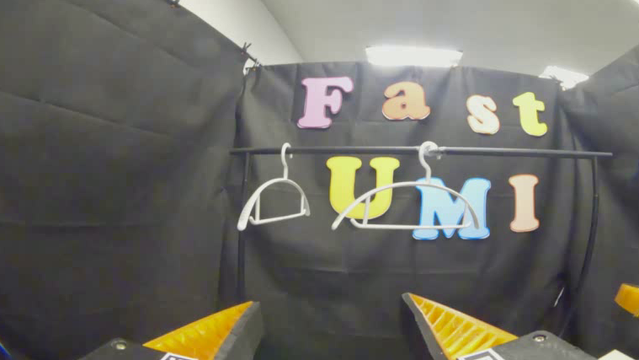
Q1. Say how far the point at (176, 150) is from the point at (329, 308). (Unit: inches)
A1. approx. 41.3 in

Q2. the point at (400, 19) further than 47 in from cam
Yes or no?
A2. yes

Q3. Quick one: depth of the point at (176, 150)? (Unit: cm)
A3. approx. 105.9 cm

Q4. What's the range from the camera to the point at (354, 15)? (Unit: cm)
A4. approx. 237.1 cm

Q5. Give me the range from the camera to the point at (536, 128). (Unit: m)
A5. approx. 1.014 m

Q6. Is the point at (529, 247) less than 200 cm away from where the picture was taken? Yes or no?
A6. yes

